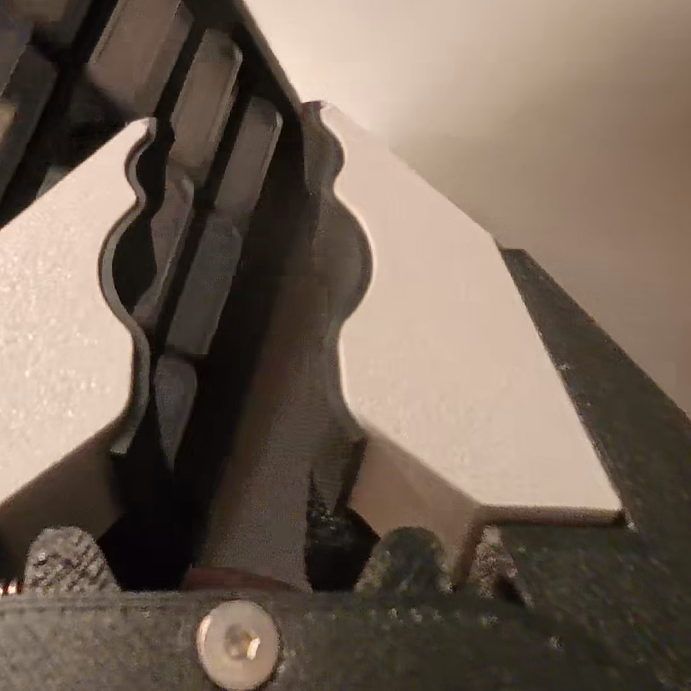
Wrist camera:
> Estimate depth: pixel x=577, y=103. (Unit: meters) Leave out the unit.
0.305
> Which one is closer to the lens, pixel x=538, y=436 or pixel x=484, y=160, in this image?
pixel x=538, y=436
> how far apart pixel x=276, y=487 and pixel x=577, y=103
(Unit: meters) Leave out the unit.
0.213
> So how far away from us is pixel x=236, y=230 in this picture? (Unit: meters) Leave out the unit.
0.278
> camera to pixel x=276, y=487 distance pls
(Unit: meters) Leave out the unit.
0.297
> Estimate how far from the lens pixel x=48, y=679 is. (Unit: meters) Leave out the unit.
0.052
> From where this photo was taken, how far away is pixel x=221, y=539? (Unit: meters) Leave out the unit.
0.297
